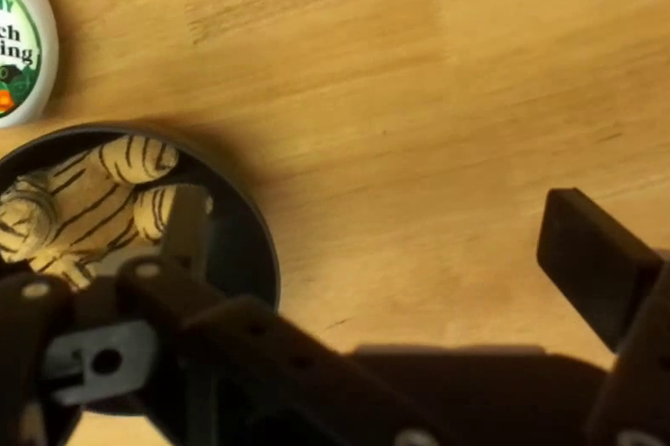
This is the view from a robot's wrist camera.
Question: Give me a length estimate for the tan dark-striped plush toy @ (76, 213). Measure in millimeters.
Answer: around 96mm

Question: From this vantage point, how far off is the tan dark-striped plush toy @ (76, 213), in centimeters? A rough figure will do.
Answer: around 32cm

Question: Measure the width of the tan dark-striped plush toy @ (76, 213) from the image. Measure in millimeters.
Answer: around 57mm

